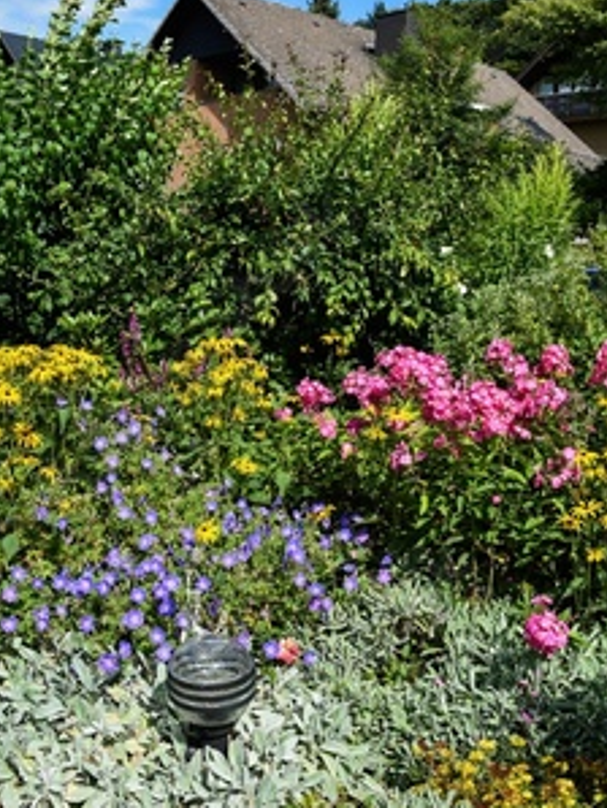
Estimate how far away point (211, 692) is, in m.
3.041
